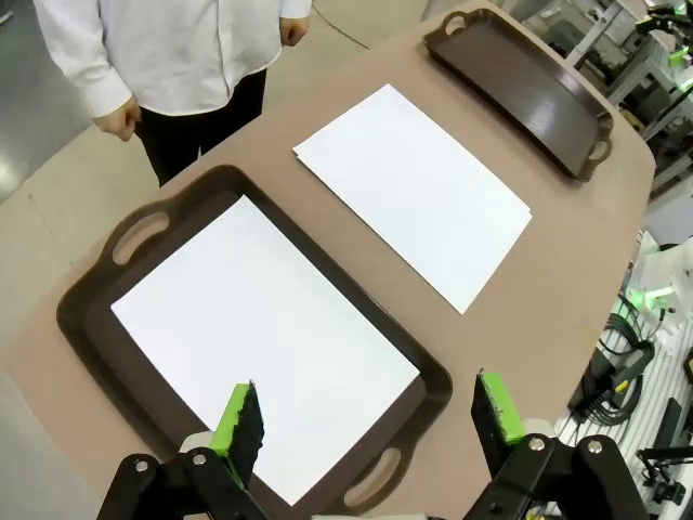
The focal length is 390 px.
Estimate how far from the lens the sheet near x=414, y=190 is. 0.528 m
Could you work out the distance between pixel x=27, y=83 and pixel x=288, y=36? 1.700 m
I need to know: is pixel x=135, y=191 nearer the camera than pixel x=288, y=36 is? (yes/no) no
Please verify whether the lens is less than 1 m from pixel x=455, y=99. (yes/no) yes
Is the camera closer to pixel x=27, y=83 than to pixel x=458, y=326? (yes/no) no
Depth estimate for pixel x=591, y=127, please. 0.677 m
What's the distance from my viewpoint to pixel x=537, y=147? 0.616 m
